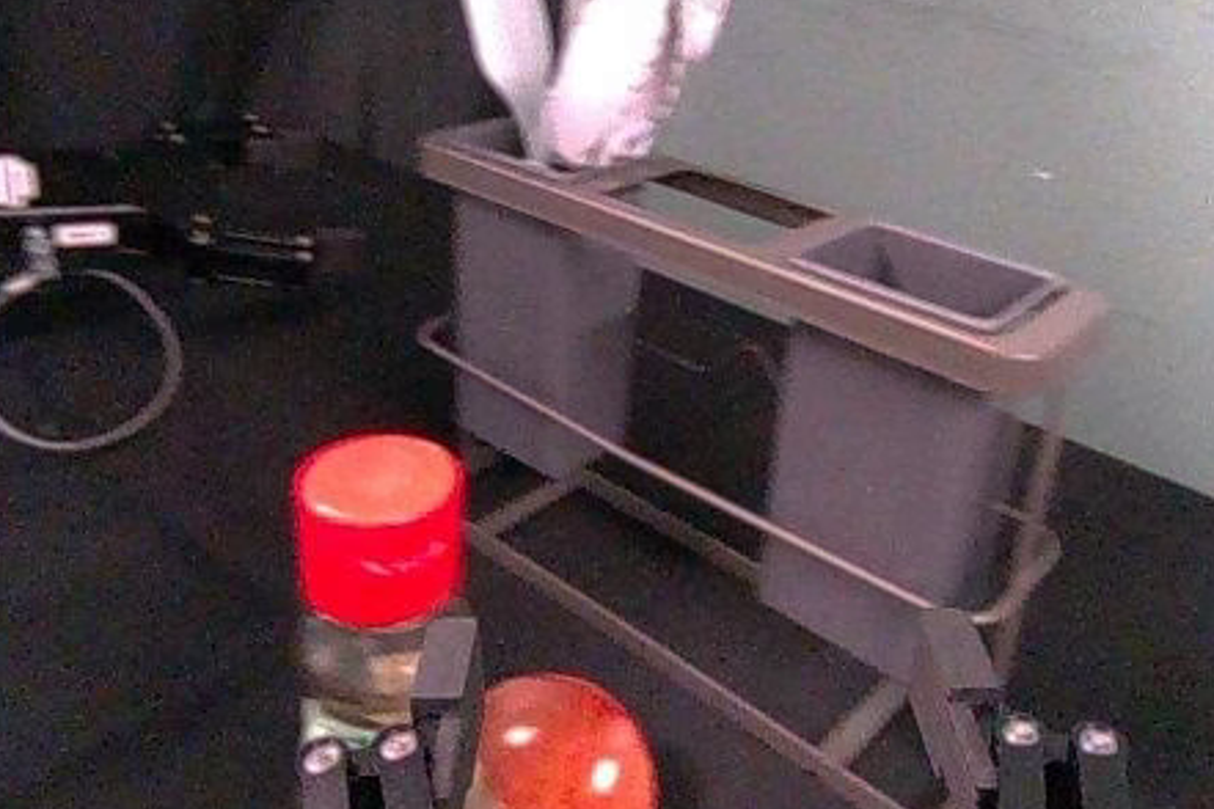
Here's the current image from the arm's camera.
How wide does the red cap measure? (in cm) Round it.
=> 3cm
